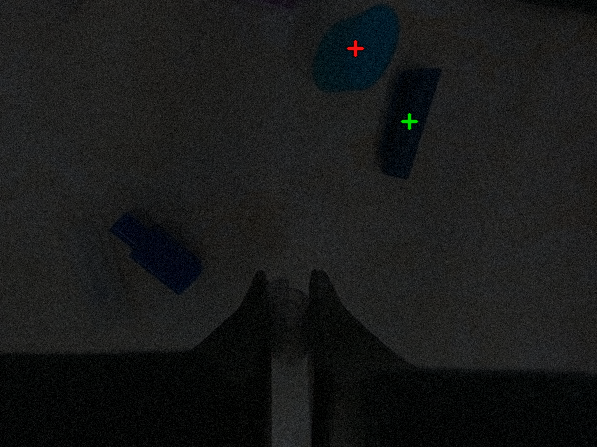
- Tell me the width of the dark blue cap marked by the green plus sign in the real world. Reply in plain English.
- It measures about 1.5cm.
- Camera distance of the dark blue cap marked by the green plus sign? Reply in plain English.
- That's 15.9cm.
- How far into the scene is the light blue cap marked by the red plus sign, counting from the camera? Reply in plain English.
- Its depth is about 12.8cm.
